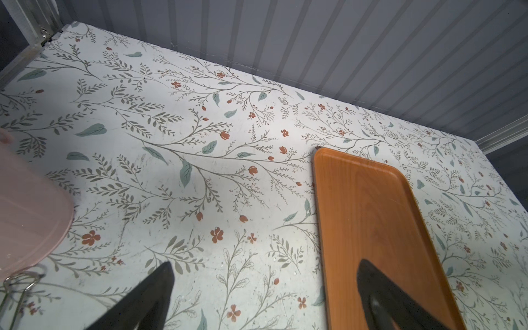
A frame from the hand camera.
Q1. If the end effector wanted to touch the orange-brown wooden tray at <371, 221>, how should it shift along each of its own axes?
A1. Right by 18.1 centimetres, then down by 13.3 centimetres, then forward by 17.4 centimetres.

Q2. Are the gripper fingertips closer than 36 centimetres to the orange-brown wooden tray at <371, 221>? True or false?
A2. True.

